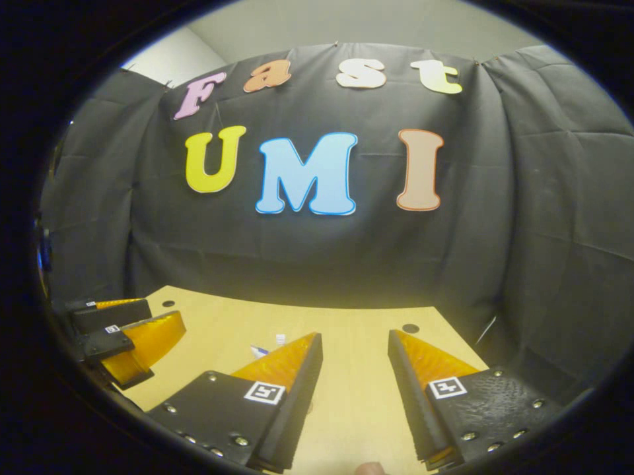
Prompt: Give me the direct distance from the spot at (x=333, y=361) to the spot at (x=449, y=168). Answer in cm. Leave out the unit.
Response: 70.0

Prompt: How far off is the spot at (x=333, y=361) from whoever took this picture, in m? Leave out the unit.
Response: 0.377

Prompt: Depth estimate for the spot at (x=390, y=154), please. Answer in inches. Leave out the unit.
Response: 22.9

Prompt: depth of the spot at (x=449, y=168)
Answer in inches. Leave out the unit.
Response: 21.6

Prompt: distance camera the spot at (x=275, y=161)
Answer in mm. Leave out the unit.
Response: 673

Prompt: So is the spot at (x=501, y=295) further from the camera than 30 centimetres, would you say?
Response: yes

